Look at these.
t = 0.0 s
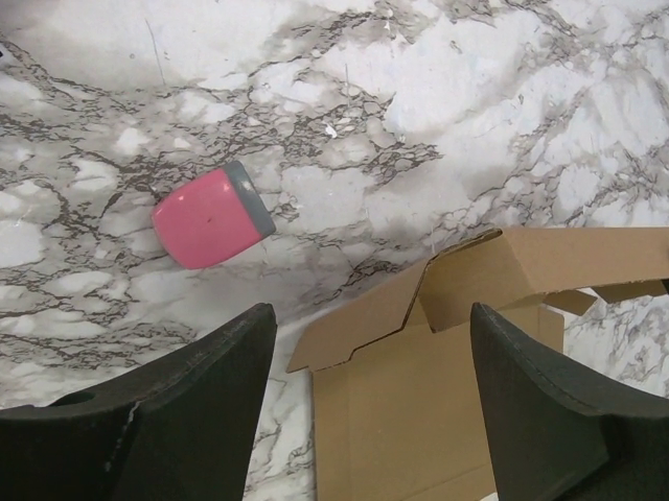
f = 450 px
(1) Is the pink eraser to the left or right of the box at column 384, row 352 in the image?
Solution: Left.
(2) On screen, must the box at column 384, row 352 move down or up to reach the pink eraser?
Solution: Up.
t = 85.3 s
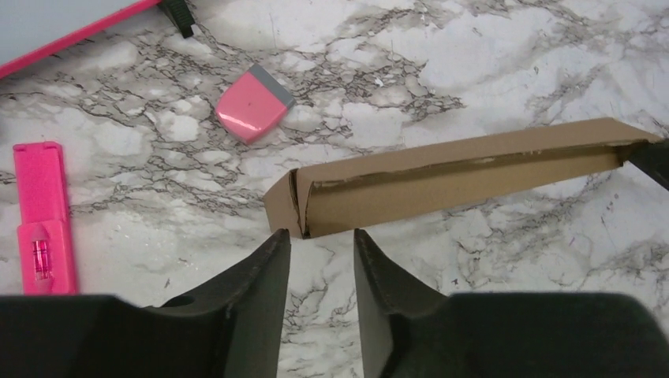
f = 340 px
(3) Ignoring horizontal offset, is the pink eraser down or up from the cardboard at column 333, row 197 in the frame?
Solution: Up.
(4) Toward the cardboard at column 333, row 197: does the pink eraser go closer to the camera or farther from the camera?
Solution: Closer.
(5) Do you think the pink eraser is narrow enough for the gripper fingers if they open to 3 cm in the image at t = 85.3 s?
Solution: No.
